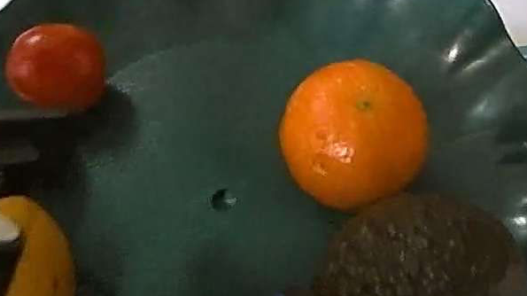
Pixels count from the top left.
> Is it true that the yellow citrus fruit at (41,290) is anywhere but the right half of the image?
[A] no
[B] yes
B
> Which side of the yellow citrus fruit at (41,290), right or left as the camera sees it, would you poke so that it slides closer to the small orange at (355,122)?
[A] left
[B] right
A
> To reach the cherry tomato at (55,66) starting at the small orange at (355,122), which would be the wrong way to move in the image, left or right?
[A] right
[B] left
A
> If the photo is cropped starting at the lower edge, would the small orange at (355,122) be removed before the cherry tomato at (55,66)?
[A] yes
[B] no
A
